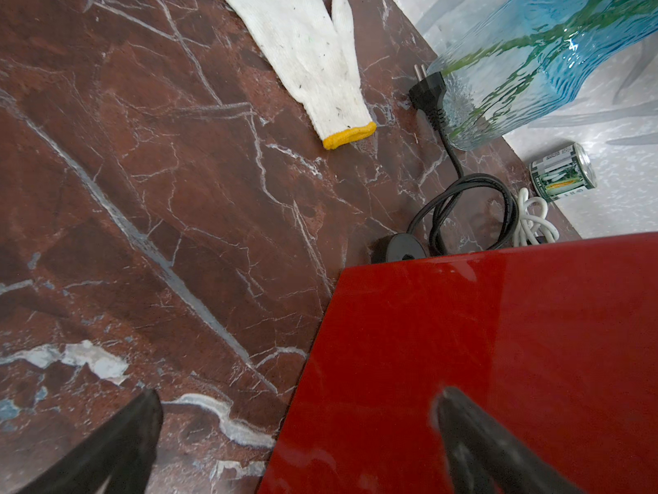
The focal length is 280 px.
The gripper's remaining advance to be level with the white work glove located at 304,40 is twenty-four centimetres.
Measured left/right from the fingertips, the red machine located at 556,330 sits eleven centimetres to the right.
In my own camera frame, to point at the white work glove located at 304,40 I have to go up.
